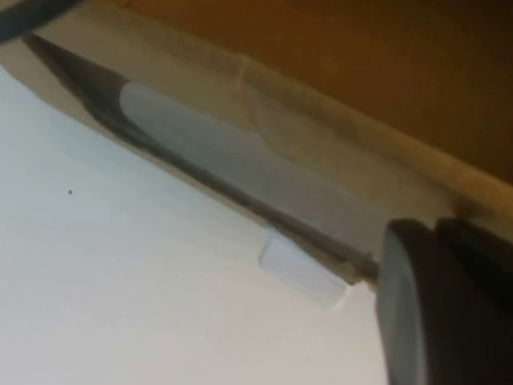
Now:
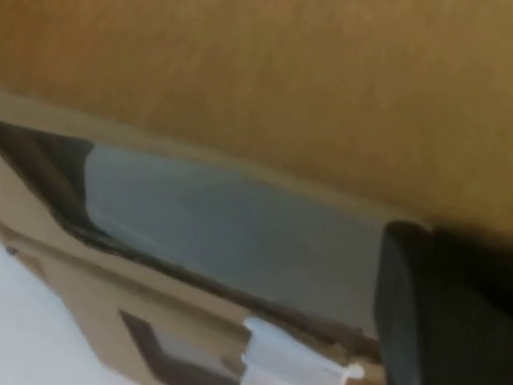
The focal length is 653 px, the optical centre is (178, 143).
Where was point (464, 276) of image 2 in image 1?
on the gripper
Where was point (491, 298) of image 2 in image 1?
on the gripper
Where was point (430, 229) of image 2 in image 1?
on the gripper
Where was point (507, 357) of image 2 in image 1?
on the gripper
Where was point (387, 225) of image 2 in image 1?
on the gripper
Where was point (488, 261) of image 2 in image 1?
on the gripper
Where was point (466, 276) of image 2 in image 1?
on the gripper
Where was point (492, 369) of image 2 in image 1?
on the gripper
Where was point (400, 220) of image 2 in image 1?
on the gripper
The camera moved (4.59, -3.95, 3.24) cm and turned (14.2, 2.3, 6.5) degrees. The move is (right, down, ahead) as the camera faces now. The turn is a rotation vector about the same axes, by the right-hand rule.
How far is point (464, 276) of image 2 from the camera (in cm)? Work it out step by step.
Same point in image 1: it moves with the camera, so can't triangulate
Estimated depth ≈ 9.1 cm
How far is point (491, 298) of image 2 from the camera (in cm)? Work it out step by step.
Same point in image 1: it moves with the camera, so can't triangulate
Estimated depth ≈ 9.1 cm
